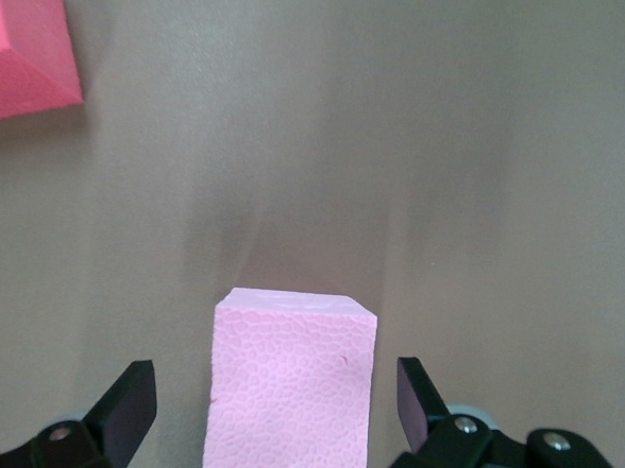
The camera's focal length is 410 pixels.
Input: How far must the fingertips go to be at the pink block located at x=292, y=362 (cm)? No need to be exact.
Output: 2
